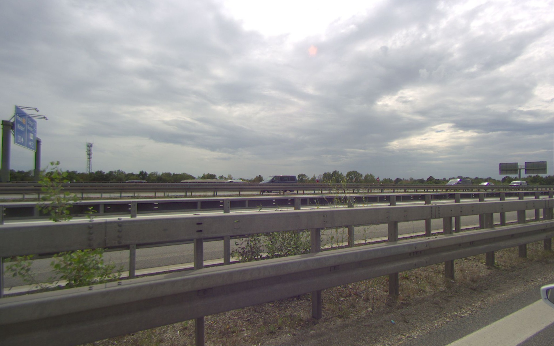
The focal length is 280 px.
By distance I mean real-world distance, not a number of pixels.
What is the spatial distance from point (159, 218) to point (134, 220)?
0.71 metres

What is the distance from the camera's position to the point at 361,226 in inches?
158

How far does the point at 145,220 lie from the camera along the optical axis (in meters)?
8.81

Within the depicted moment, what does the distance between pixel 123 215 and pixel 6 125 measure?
37.5m

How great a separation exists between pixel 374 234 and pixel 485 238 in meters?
3.19

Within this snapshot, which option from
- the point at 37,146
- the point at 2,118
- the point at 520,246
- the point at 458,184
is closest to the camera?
the point at 520,246

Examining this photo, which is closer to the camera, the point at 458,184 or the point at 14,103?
the point at 14,103

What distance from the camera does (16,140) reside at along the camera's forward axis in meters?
31.8

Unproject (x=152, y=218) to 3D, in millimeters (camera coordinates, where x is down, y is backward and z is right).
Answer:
(1330, -8954, -3982)

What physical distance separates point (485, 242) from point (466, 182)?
41161 mm

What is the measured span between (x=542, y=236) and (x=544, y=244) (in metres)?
0.18

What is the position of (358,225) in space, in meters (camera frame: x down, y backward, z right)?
(0.67, -3.93, 1.10)

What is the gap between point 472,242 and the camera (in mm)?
4090

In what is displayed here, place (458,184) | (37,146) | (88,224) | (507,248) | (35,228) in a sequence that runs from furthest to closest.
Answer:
(37,146) → (458,184) → (88,224) → (35,228) → (507,248)

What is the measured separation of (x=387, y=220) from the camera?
380 centimetres

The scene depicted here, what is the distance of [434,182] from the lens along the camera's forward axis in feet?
115

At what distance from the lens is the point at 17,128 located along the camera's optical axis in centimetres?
3220

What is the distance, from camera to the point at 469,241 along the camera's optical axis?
13.8ft

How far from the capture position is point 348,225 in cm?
364

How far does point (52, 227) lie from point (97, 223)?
101 cm

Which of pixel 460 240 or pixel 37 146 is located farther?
pixel 37 146

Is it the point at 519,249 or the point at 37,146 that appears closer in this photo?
the point at 519,249

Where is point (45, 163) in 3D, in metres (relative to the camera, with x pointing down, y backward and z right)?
(-0.12, -3.03, -2.49)
